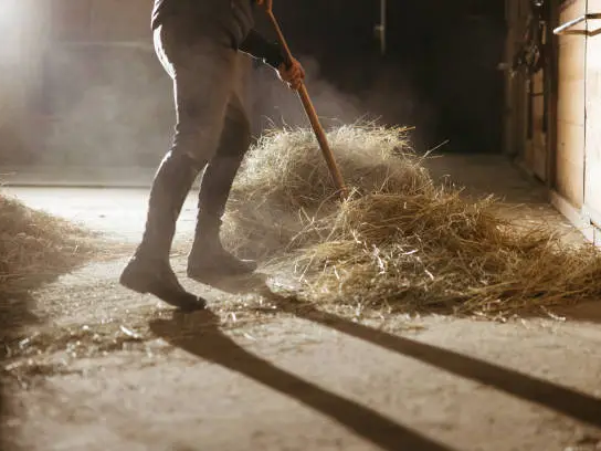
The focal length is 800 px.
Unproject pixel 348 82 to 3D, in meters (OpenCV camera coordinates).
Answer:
(0.50, -1.50, 8.38)

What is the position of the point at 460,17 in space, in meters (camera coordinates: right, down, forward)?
(1.65, -2.16, 8.25)

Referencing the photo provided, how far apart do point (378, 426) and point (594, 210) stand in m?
2.41

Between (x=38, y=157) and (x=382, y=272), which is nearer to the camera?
(x=382, y=272)

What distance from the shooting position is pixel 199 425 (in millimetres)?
1537

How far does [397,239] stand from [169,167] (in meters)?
0.89

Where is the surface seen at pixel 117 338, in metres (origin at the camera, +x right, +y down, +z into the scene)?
(-0.48, 0.30, 2.11)

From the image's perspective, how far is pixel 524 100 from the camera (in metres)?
7.02

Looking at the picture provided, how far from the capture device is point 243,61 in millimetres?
2804

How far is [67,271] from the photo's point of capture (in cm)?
310

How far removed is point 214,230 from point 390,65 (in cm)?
582

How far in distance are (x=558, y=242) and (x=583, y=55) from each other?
1.36 meters

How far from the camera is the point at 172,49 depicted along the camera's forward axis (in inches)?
99.4

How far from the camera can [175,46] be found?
8.26ft

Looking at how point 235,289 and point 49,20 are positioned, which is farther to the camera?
point 49,20

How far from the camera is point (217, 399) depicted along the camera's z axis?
5.47 feet

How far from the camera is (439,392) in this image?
5.57 feet

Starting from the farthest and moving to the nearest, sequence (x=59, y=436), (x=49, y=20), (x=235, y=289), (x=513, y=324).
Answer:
(x=49, y=20) > (x=235, y=289) > (x=513, y=324) > (x=59, y=436)

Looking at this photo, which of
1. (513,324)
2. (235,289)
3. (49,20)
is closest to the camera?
(513,324)

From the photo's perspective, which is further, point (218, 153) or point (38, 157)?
point (38, 157)

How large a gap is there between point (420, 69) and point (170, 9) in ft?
20.3

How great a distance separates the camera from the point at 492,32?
824cm

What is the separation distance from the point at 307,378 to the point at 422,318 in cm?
62
